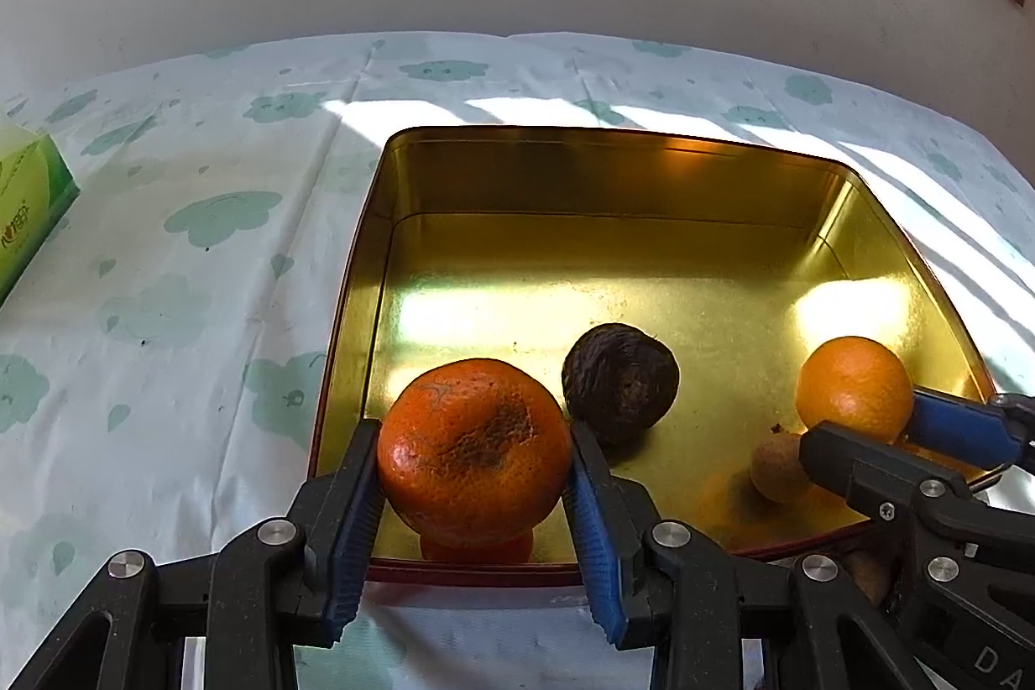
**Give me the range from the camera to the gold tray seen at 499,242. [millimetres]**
233 millimetres

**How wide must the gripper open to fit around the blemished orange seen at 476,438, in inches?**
1.5 inches

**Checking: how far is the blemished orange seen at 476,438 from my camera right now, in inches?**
3.8 inches

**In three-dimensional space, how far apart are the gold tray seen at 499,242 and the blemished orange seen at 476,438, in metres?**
0.148 metres

